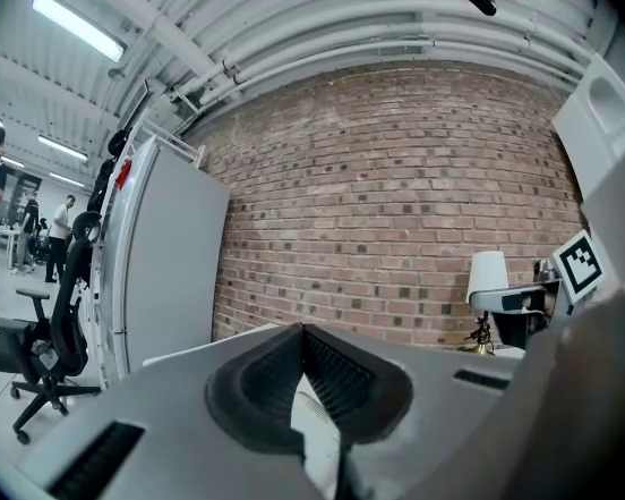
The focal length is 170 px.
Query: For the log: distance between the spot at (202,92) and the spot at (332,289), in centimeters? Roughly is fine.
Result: 203 centimeters
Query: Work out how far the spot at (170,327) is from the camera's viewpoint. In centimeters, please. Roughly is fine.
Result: 62 centimeters
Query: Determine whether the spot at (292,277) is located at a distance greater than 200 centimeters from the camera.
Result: nope
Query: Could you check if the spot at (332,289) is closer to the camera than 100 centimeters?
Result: yep
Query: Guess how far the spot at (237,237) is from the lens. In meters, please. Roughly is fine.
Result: 0.97 meters
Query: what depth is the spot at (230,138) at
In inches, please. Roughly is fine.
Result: 46 inches
